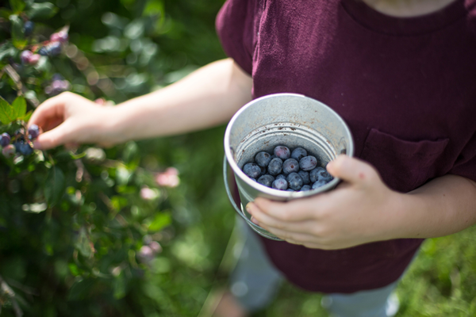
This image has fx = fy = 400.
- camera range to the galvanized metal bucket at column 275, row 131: 16 in
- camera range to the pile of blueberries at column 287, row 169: 16 in
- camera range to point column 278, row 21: 16 in
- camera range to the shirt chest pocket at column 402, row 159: 16 in
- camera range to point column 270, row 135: 16 in
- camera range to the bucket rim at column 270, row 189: 13 in
